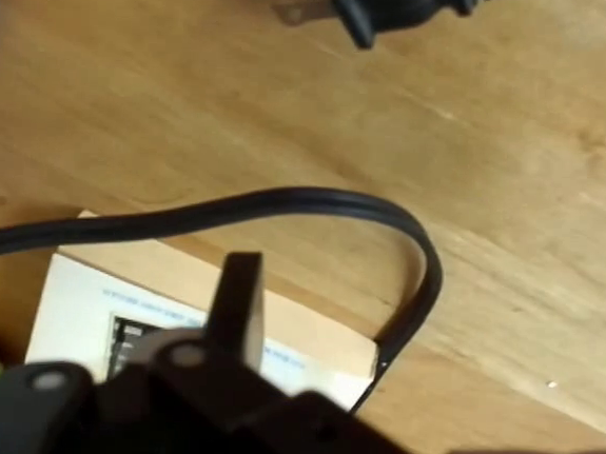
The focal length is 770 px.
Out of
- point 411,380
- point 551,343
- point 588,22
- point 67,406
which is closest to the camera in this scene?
point 67,406

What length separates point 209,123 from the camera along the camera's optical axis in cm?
21.3

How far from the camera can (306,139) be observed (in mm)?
208

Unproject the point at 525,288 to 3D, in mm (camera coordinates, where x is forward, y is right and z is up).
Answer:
(224, 65, -18)

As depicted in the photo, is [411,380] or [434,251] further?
[411,380]

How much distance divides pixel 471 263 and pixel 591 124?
0.056 metres

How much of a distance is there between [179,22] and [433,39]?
64mm

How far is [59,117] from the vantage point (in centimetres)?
22.4

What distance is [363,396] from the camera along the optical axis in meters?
0.272

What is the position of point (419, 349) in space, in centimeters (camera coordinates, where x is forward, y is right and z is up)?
(25.2, 3.8, -4.0)

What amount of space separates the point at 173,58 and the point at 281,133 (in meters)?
0.035

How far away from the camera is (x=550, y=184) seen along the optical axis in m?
0.199

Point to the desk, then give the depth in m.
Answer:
(538, 154), 0.194 m

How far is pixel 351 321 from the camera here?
0.826ft

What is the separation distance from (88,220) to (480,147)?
0.118 metres

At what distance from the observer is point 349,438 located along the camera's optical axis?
91mm

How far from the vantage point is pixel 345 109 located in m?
0.199

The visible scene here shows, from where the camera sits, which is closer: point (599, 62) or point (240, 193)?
point (599, 62)
